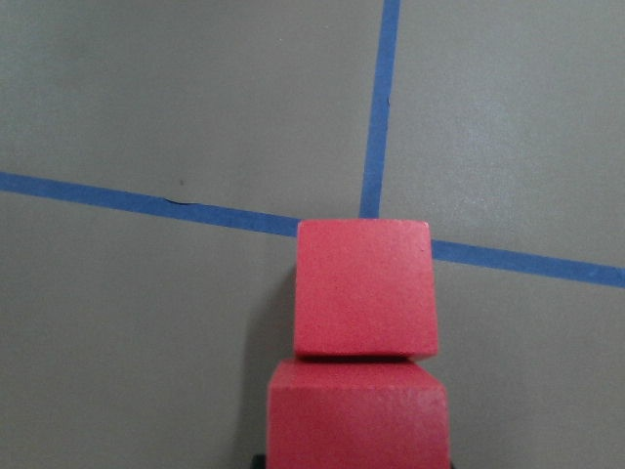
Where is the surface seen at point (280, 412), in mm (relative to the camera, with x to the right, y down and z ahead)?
(-9, 51, 127)

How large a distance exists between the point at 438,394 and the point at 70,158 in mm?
212

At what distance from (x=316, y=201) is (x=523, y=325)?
0.113m

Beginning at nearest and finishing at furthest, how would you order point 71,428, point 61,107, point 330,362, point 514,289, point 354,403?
point 354,403
point 330,362
point 71,428
point 514,289
point 61,107

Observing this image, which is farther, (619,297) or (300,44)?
(300,44)

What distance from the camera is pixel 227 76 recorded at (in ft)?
0.831

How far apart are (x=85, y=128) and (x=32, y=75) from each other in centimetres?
5.0

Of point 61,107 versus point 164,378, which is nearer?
point 164,378

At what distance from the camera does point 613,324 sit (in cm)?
20.6

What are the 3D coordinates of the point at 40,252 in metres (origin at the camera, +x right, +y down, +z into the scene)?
(-0.132, 0.010, 0.218)

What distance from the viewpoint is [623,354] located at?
0.202 m

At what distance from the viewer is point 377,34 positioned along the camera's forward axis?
0.264m

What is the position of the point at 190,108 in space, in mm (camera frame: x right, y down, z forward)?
(-66, -68, 246)

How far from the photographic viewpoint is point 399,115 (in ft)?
0.803

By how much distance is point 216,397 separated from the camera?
195 millimetres

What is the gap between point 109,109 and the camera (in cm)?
24.6

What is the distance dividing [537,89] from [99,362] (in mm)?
265

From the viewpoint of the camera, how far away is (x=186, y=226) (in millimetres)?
222

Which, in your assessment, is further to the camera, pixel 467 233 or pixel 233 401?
pixel 467 233

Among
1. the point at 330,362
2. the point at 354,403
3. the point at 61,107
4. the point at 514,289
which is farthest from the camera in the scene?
the point at 61,107

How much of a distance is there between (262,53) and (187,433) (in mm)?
202

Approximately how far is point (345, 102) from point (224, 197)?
0.085 meters

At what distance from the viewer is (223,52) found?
259 millimetres
